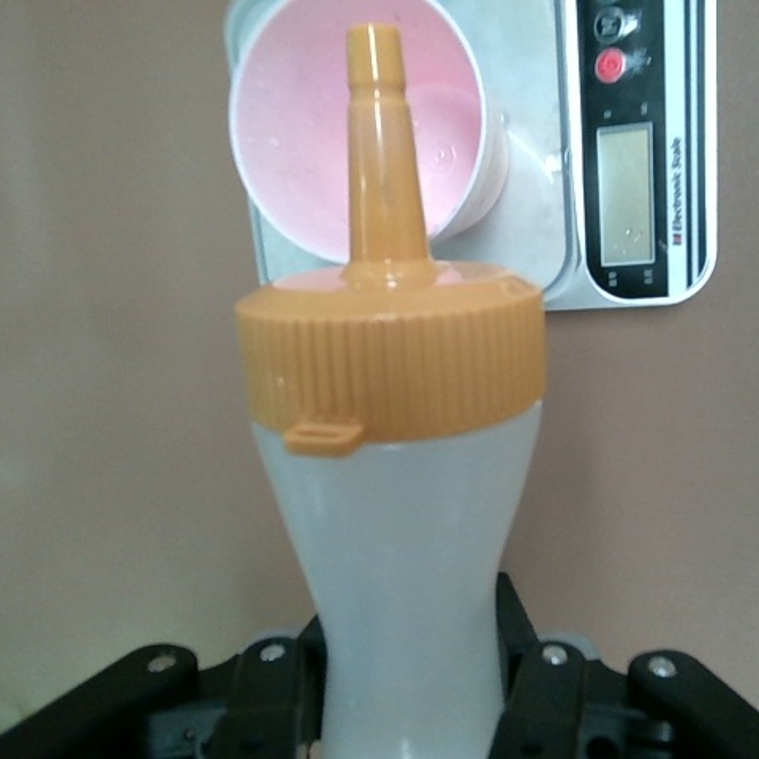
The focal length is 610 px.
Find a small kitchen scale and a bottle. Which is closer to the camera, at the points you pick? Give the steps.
Small kitchen scale: at (601, 86), depth ≈ 24.0 cm
Bottle: at (394, 362), depth ≈ 8.8 cm
Compare the depths: 8.8 < 24.0
Answer: bottle
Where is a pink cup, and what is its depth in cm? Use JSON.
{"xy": [288, 90], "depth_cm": 17.8}
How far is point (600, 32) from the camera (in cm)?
23.6
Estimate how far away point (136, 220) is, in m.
0.333
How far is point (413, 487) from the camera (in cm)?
9.7
